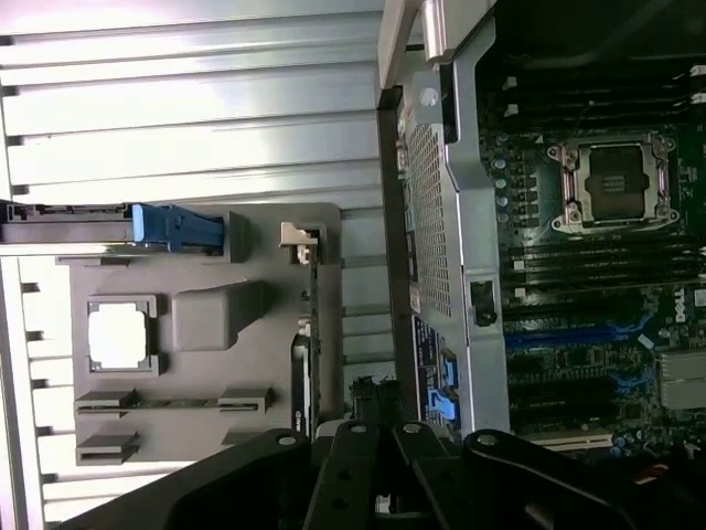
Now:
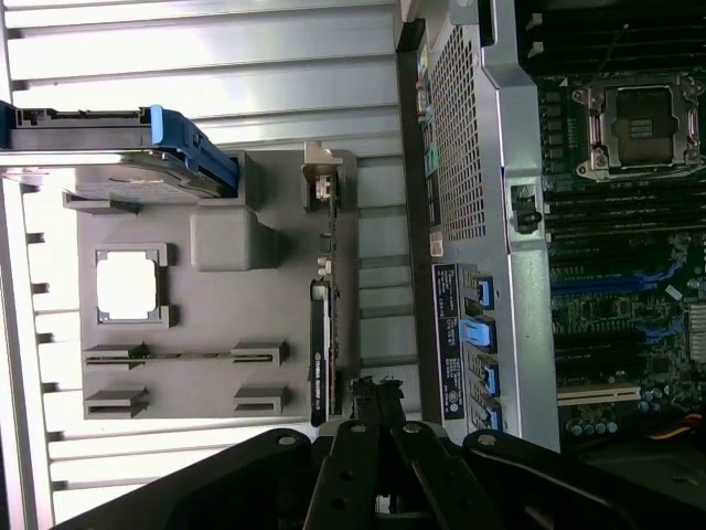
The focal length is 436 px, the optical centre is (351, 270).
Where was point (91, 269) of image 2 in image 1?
[83, 320]
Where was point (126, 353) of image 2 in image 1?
[117, 402]
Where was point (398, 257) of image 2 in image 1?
[380, 305]
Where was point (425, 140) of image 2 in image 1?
[404, 197]
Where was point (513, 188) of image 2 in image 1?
[472, 284]
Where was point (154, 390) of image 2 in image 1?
[145, 435]
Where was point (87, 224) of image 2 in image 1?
[80, 275]
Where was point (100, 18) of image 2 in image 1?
[92, 75]
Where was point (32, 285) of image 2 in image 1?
[27, 333]
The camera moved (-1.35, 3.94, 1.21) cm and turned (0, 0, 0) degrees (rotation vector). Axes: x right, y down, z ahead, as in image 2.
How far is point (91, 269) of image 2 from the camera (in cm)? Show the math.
In image 1: (83, 320)
Lens distortion: small
With the camera's turn undone = (83, 320) rotated by (0, 0, 0) degrees = (83, 320)
Shift in y = 320 - 269 = 51 px
Pixels from centre = 320 - 270 = 50 px
Depth = (focal length × move down - pixels from centre × move ahead) / shift = (436 × 3.94 - 50 × 1.21) / 51 = (1717.84 - 60.5) / 51 = 1657.34 / 51 = 32.5 cm
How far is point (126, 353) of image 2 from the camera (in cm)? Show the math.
In image 1: (117, 402)
Lens distortion: small
With the camera's turn undone = (117, 402) rotated by (0, 0, 0) degrees = (117, 402)
Shift in y = 402 - 353 = 49 px
Pixels from centre = 402 - 270 = 132 px
Depth = (focal length × move down - pixels from centre × move ahead) / shift = (436 × 3.94 - 132 × 1.21) / 49 = (1717.84 - 159.72) / 49 = 1558.12 / 49 = 31.8 cm
